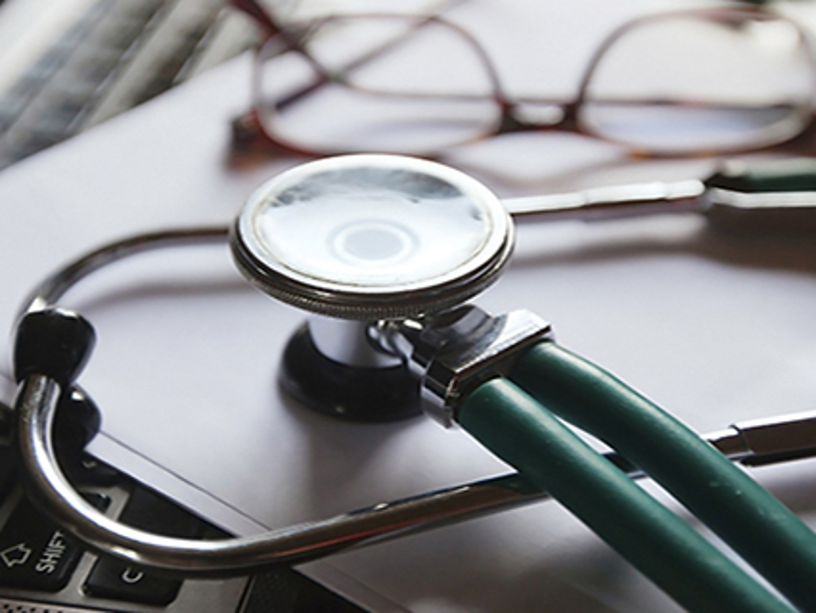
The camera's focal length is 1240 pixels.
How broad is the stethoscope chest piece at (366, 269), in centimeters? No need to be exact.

4

